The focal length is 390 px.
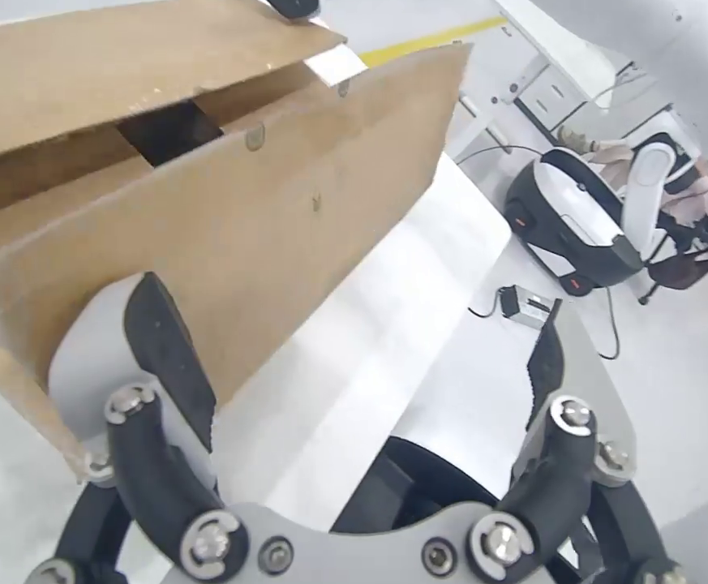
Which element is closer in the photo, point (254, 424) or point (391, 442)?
point (254, 424)

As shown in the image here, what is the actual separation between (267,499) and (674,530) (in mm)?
413

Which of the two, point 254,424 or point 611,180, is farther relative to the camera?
point 611,180

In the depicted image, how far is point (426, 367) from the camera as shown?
18.78 inches

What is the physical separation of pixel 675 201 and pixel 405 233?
7.059 ft

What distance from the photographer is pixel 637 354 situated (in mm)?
2069

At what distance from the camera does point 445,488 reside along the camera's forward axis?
764 millimetres

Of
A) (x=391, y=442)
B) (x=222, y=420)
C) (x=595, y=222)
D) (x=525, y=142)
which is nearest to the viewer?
(x=222, y=420)

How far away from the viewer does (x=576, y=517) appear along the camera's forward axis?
67 millimetres

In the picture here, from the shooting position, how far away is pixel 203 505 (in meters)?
0.069

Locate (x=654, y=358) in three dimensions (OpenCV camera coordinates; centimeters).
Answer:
(172.0, 38.6, 215.2)

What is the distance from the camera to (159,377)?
86 mm

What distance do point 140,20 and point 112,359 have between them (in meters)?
0.260

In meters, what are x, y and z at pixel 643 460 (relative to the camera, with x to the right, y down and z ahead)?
(1.334, 0.780, 1.728)

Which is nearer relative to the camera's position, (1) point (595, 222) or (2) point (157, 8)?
(2) point (157, 8)

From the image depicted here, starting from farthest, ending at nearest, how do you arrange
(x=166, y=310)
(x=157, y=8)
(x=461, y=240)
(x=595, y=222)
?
(x=595, y=222), (x=461, y=240), (x=157, y=8), (x=166, y=310)

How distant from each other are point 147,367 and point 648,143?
6.739 ft

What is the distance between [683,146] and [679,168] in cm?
10.6

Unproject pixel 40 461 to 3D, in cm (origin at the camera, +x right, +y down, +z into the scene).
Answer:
(-21.6, 11.6, 25.8)

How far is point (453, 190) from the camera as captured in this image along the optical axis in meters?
0.673

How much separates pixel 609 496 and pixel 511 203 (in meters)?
1.966

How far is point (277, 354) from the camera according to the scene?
0.381 m

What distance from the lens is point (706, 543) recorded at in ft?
1.084
